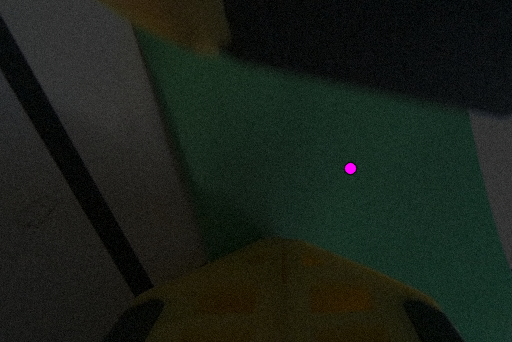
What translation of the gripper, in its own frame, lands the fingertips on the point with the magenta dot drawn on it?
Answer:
From the current fingertip position, the point with the magenta dot drawn on it is reached by moving 2.0 cm right, 1.4 cm up and 2.1 cm forward.
